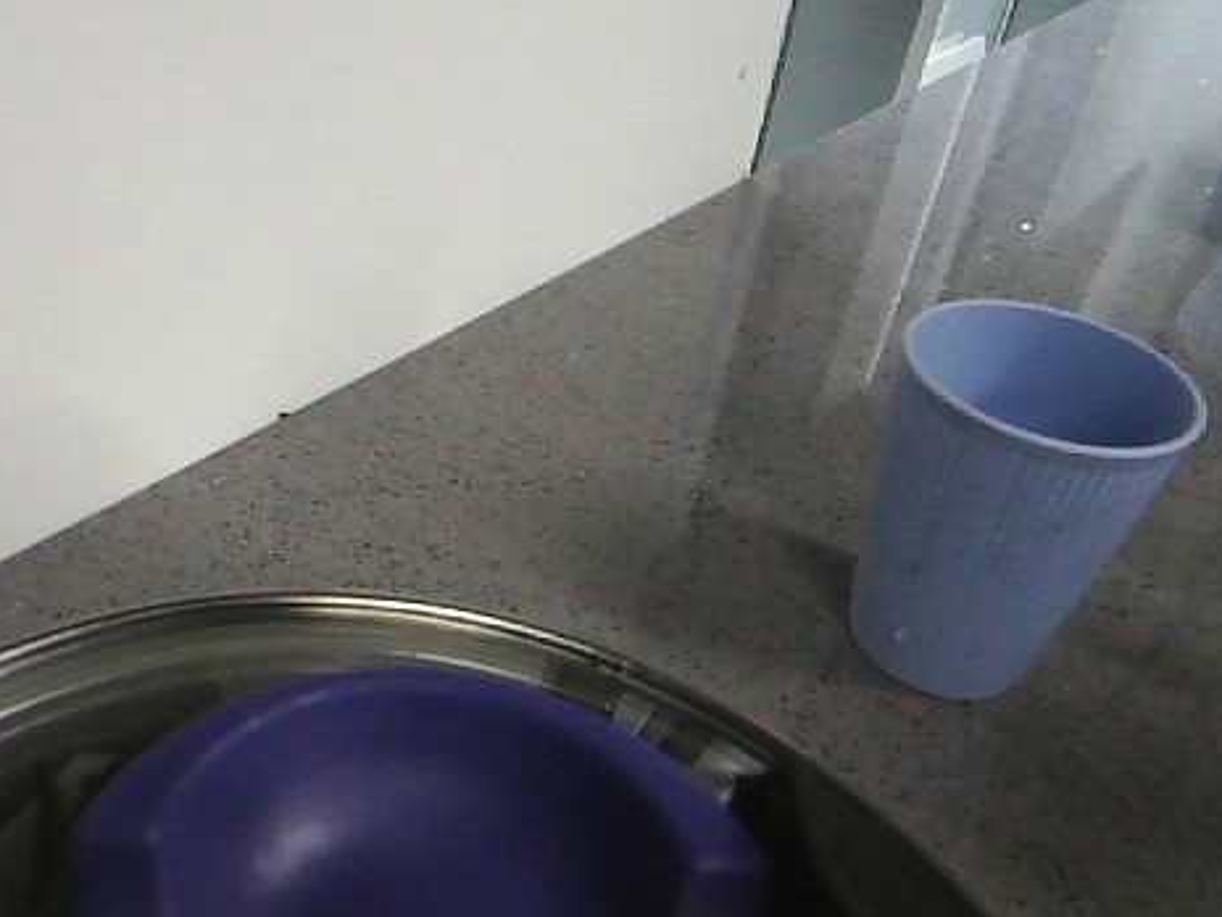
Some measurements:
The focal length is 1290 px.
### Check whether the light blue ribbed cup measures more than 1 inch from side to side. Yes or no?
Yes.

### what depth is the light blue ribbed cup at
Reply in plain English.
The light blue ribbed cup has a depth from the camera of 13.9 inches.

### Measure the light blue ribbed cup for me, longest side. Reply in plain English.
The physical length of the light blue ribbed cup comes to roughly 4.7 inches.

